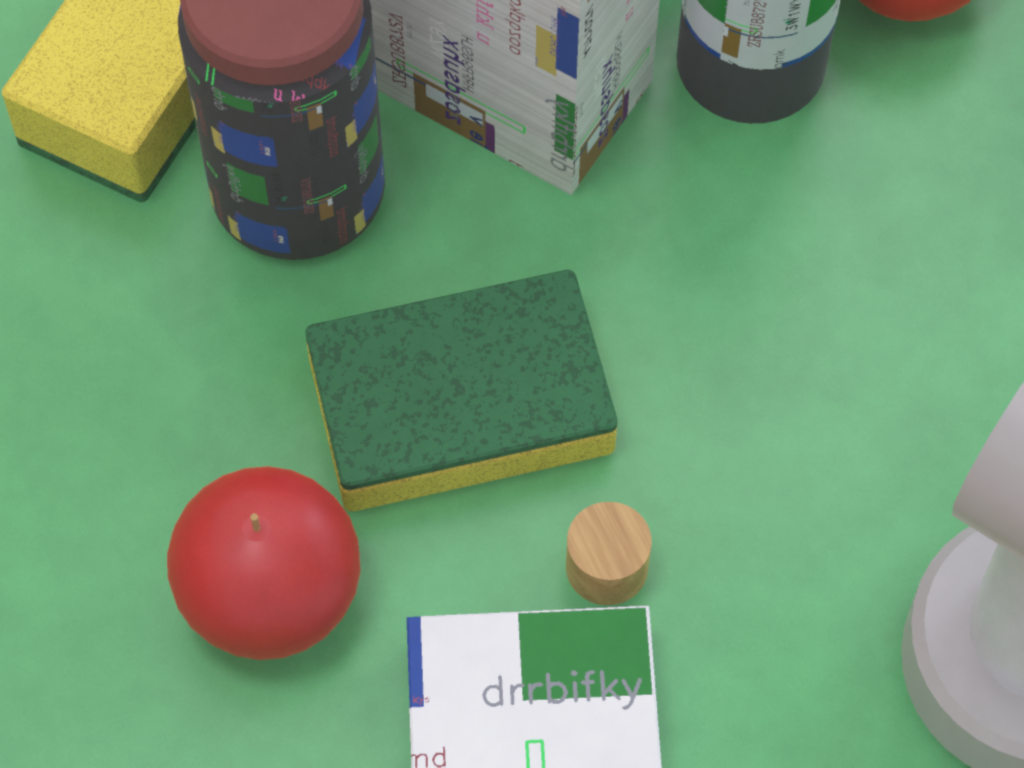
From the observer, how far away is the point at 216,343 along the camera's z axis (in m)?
1.028

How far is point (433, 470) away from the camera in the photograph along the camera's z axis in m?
0.980

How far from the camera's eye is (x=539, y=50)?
0.978m

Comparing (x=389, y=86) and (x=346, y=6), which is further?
(x=389, y=86)

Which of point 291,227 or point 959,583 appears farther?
point 291,227

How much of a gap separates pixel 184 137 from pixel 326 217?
8.3cm

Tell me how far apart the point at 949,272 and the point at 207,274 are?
285mm

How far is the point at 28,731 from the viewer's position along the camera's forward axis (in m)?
0.961

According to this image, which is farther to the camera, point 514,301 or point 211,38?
point 514,301

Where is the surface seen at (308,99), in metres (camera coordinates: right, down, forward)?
(-0.070, -0.098, 0.937)

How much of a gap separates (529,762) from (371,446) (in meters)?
0.132

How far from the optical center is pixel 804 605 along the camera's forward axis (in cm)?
98.2

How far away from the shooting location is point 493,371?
99.4 centimetres

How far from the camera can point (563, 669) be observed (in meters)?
0.943

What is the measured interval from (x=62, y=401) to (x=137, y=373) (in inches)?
1.17

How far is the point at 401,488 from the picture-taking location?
0.988m

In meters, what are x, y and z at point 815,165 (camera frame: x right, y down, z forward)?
(0.119, -0.086, 1.062)
